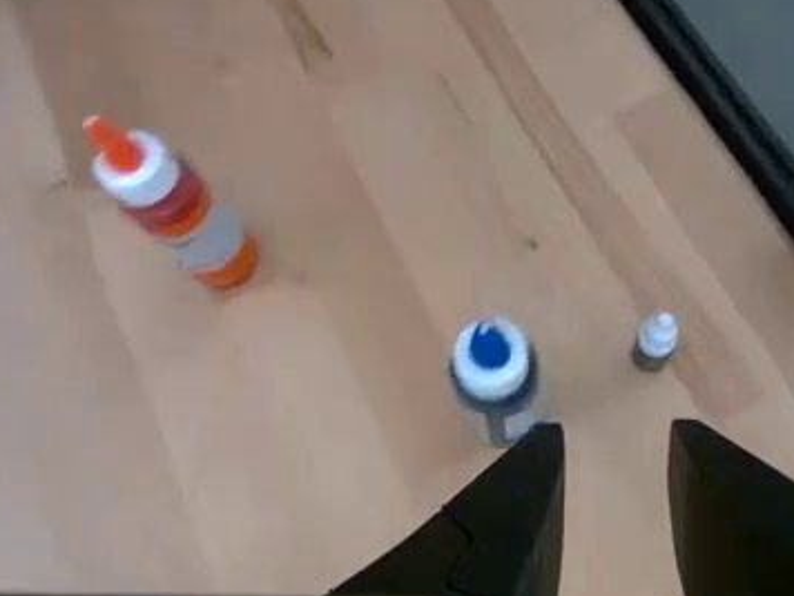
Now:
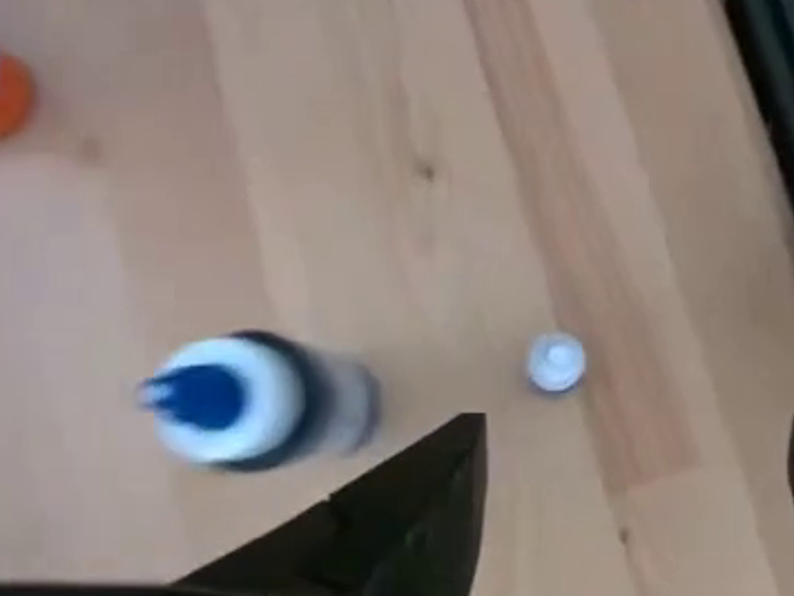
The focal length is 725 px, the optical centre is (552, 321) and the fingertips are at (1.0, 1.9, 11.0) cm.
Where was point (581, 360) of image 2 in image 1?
[676, 323]
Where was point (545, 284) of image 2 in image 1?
[629, 298]
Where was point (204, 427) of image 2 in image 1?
[485, 366]
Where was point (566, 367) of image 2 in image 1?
[669, 330]
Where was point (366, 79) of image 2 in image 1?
[476, 194]
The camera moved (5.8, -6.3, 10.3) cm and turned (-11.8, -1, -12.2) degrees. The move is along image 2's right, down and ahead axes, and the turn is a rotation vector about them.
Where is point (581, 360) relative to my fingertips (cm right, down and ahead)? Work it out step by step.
In image 1: (676, 323)
Lens distortion: small
Without the rotation = (676, 323) rotated by (11.8, 1, 12.2) degrees = (704, 201)
Parallax in y = 201 - 360 = -159 px
Pixels from centre = 201 - 321 = -120 px
Depth = (focal length · move down - pixels from centre · move ahead) / parallax = (725 · (-6.3) - (-120) · 10.3) / (-159) = (-4567.5 - (-1236)) / (-159) = -3331.5 / (-159) = 21.0 cm
Right of the camera = (x - centre x) · depth / focal length = (581 - 552) · 21.0 / 725 = 0.8 cm
Down from the camera = (y - centre y) · depth / focal length = (360 - 321) · 21.0 / 725 = 1.1 cm
From the fingertips = (right, down, depth) - fingertips = (0.8, 1.1, 21.0) - (1.0, 1.9, 11.0) = (-0.2, -0.8, 10.0) cm
Would closing now pinch that exact spot? no
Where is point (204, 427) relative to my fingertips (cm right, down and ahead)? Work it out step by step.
In image 1: (485, 366)
Lens distortion: small
Without the rotation = (485, 366) rotated by (11.8, 1, 12.2) degrees = (505, 203)
Parallax in x = 505 - 204 = 301 px
Pixels from centre = 505 - 552 = -47 px
Depth = (focal length · move right - pixels from centre · move ahead) / parallax = (725 · 5.8 - (-47) · 10.3) / 301 = (4205 - (-484.1)) / 301 = 4689.1 / 301 = 15.6 cm
Right of the camera = (x - centre x) · depth / focal length = (204 - 552) · 15.6 / 725 = -7.5 cm
Down from the camera = (y - centre y) · depth / focal length = (427 - 321) · 15.6 / 725 = 2.3 cm
From the fingertips = (right, down, depth) - fingertips = (-7.5, 2.3, 15.6) - (1.0, 1.9, 11.0) = (-8.5, 0.4, 4.6) cm
Would closing now pinch that exact spot? no
